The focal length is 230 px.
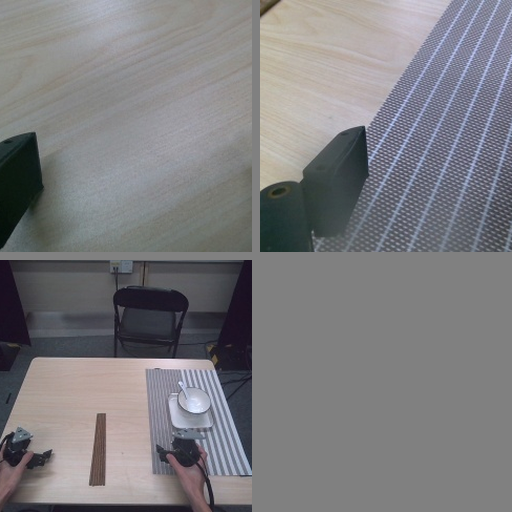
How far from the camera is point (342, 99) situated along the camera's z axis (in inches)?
6.00

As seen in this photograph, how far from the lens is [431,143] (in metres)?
0.123

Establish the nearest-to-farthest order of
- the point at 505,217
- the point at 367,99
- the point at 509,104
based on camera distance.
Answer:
the point at 505,217 < the point at 509,104 < the point at 367,99

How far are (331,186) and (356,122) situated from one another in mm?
77

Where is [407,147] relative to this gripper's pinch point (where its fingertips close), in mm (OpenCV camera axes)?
(-14, 3, 15)

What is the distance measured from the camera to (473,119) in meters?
0.125

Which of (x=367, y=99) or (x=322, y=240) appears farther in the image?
(x=367, y=99)

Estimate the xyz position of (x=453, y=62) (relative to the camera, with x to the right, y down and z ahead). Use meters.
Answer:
(0.046, -0.043, 0.151)

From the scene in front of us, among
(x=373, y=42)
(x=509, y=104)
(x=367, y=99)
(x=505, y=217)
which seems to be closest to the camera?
(x=505, y=217)

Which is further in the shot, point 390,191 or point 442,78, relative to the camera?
point 442,78

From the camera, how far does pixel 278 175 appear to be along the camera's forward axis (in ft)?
0.434

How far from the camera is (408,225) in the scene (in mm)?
104

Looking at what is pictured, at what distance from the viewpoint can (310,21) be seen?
0.670ft

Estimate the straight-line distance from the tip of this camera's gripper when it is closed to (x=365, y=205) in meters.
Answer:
0.047

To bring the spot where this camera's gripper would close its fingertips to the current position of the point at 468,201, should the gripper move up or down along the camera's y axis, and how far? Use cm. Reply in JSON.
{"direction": "down", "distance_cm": 2.7}

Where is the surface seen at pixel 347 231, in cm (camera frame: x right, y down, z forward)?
(-1.7, 4.9, 10.9)

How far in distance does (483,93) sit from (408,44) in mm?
69

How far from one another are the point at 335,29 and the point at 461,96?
12.0 cm

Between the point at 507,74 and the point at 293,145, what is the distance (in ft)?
0.454

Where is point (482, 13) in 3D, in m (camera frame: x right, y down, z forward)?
(0.077, -0.091, 0.173)

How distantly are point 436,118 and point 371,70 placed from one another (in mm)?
60

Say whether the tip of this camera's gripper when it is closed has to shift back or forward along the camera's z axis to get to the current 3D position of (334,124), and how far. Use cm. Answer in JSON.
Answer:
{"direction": "forward", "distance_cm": 3.3}

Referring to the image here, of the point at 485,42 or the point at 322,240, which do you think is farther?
the point at 485,42

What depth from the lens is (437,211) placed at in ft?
0.342

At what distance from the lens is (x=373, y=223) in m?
0.108

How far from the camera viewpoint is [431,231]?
0.101 metres
